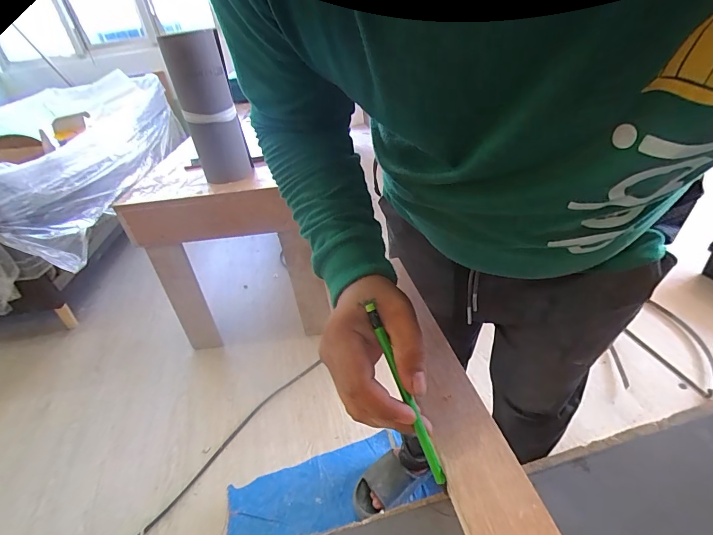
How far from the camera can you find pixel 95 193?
2.106 m

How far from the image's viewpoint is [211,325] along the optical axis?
1.549m

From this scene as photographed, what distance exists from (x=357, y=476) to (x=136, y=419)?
81.9 centimetres

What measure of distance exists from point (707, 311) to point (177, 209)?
1870mm

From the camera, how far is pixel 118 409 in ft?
4.433

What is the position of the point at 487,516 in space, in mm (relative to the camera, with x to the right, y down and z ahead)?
(83, 157, 238)

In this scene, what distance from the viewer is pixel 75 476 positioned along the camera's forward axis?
1148 mm

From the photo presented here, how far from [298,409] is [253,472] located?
22.2 centimetres

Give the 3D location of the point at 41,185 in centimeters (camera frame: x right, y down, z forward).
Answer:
(-152.4, -39.5, 182.4)

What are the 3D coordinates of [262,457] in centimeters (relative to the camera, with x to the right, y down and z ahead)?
(-27.6, 55.8, 110.7)

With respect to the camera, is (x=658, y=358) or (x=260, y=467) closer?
(x=260, y=467)

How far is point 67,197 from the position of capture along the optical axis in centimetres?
192.4

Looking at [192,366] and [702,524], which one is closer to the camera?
[702,524]

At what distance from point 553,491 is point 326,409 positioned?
1.018m

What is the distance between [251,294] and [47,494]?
38.10 inches

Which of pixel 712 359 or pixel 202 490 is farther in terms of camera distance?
pixel 712 359

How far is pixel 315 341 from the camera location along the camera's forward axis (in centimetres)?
151.5

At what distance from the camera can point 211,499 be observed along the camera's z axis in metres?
1.023

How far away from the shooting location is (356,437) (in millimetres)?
1129

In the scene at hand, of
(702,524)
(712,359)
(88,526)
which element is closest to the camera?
(702,524)

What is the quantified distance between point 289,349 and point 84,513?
0.744 meters

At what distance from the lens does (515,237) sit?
31.9cm

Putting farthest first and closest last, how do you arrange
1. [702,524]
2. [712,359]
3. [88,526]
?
[712,359] → [88,526] → [702,524]
